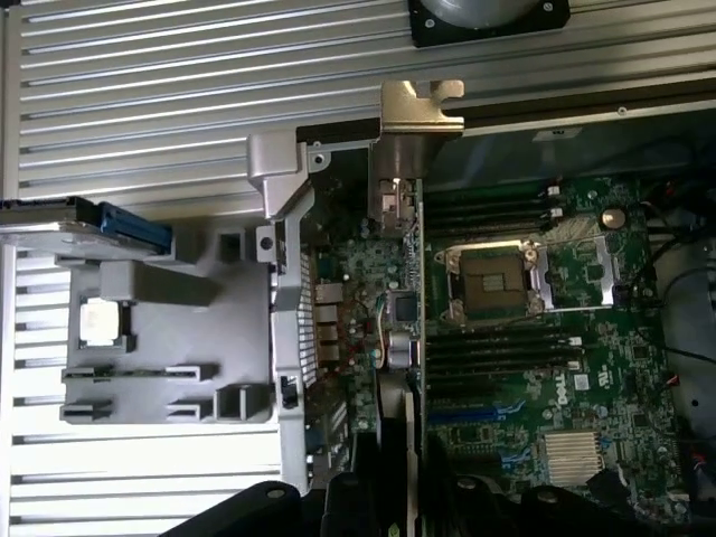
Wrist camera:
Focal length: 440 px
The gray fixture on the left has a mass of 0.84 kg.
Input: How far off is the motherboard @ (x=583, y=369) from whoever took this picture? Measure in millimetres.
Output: 390 mm
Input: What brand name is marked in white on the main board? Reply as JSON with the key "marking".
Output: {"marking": "DELL"}
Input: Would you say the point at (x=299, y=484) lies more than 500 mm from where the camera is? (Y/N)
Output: N
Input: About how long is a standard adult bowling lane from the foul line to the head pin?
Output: About 18.3 metres (60 feet)
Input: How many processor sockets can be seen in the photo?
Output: There is one processor socket.
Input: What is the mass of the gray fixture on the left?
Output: 0.84 kg
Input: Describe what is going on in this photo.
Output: A gripper is holding a circuit card with a metal bracket, seen edge-on, above an open computer with a green motherboard. To the left, a gray fixture with raised parts sits on a ridged metal surface.
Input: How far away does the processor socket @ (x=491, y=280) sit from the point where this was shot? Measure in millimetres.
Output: 407 mm
